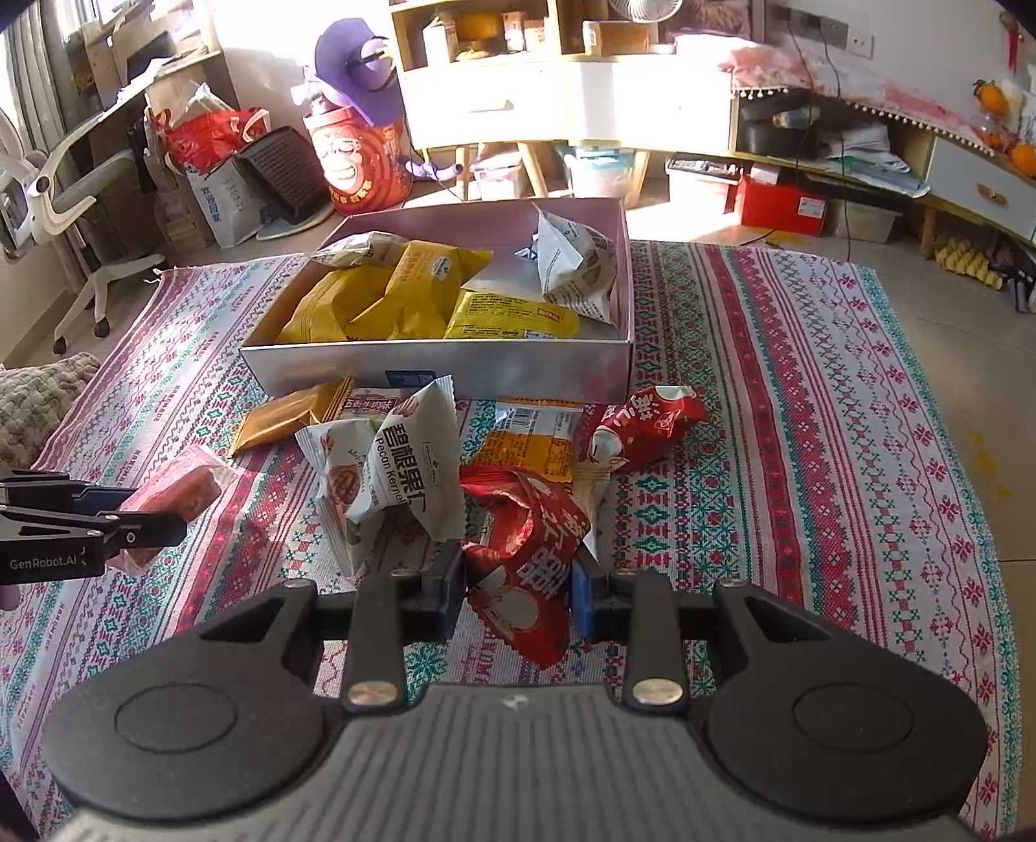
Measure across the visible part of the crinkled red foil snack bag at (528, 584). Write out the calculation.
True size ≈ 5.5 cm
Endpoints: (523, 472), (533, 663)
Size in the image = √((533 − 523)² + (663 − 472)²) = 191 px
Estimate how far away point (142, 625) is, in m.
0.211
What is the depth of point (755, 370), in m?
0.283
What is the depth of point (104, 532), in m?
0.155
